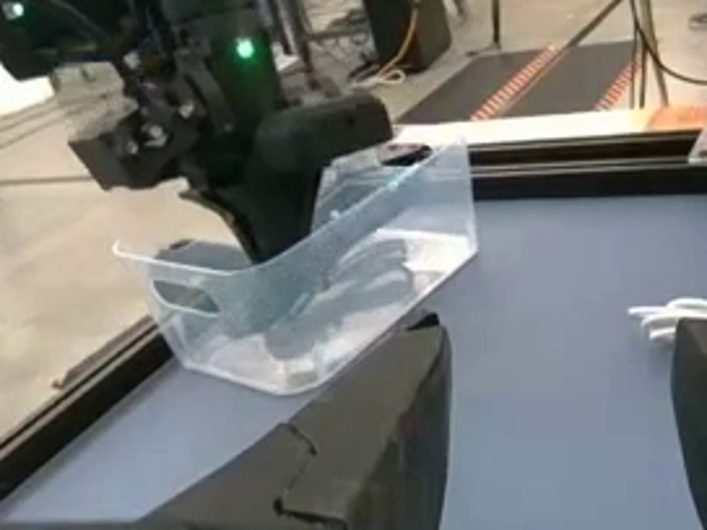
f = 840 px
Does pixel x=388, y=307 sit beyond the 30cm mark from the camera?
Yes.
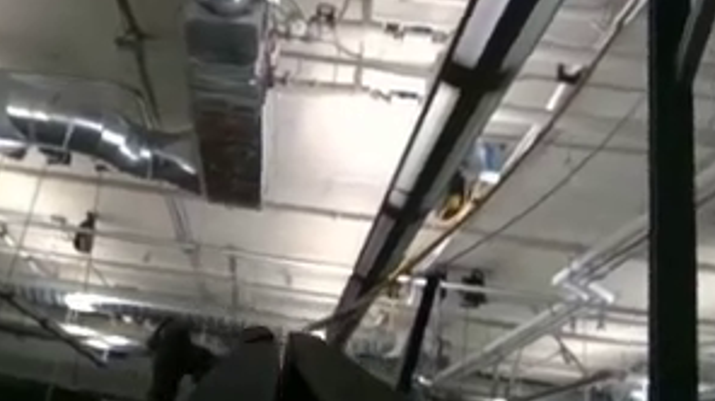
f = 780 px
Does pixel x=481, y=170 sit beyond the 800cm mark from the camera?
No.
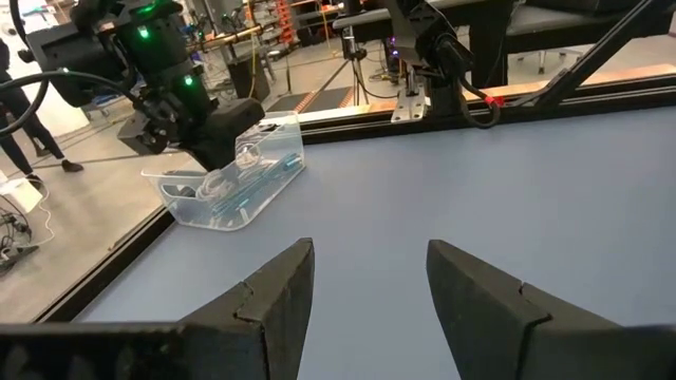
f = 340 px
Does pixel x=344, y=16 sit beyond the 200cm mark from the camera?
No.
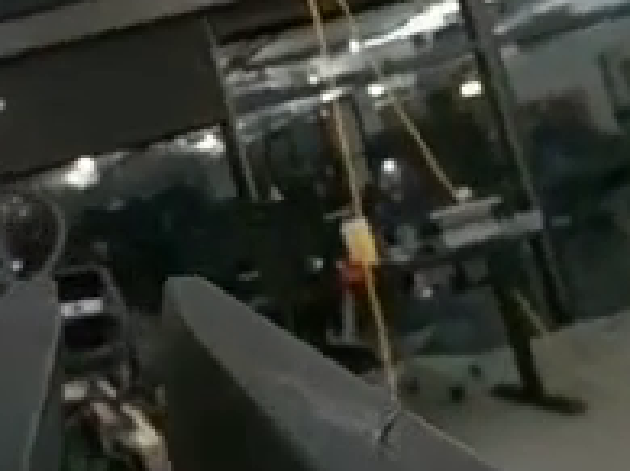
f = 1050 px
Does pixel x=363, y=56 sit beyond the 600cm mark from the camera?
No.
